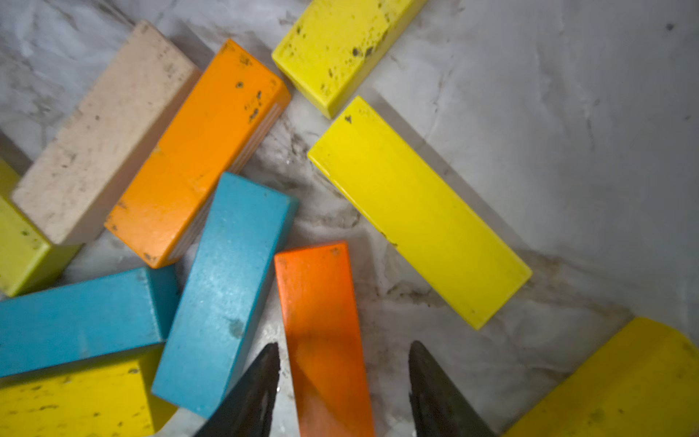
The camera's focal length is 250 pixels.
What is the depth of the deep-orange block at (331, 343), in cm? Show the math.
Actual size ≈ 2.8 cm
Endpoints: (287, 350), (361, 339)
Size in the image = √((361 - 287)² + (350 - 339)²) = 75 px
Distance = focal length · actual size / size in the image = 250 · 2.8 / 75 = 9.3 cm
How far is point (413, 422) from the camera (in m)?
0.107
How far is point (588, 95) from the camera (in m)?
0.100
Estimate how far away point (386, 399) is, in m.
0.107
